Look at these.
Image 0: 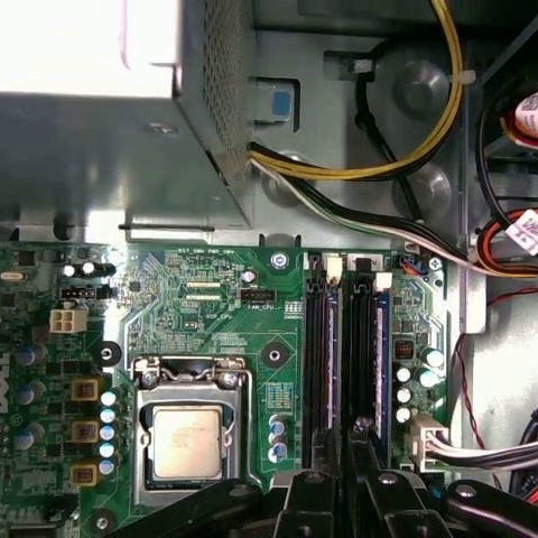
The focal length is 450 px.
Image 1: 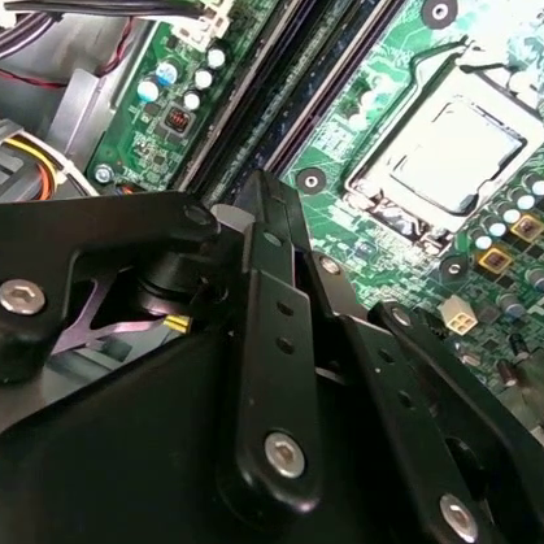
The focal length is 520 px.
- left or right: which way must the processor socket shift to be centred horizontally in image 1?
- Left.
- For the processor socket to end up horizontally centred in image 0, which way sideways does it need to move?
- Right.
